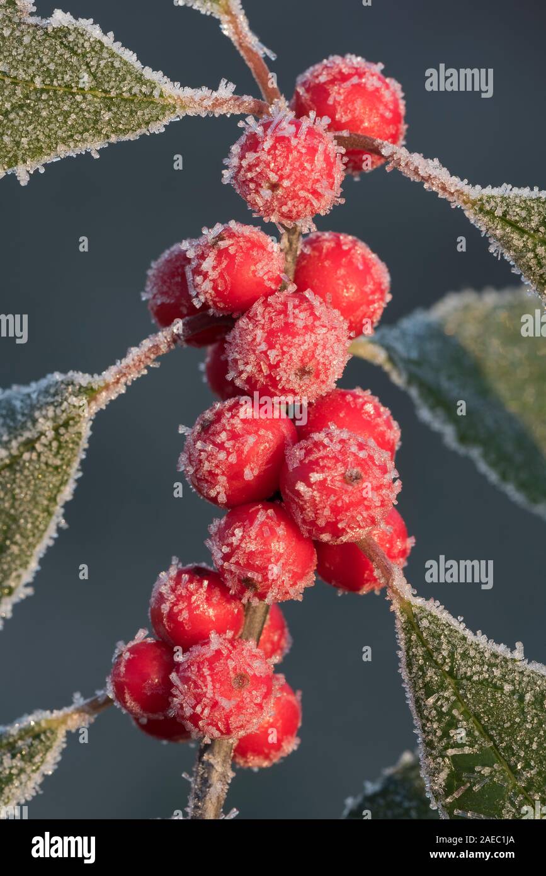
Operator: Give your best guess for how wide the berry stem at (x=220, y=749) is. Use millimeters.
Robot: 2 mm
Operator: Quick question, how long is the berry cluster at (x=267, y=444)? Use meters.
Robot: 0.046 m
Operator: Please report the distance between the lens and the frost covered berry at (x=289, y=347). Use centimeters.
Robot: 8.8 cm
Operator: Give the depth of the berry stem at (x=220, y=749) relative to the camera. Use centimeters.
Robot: 8.9 cm
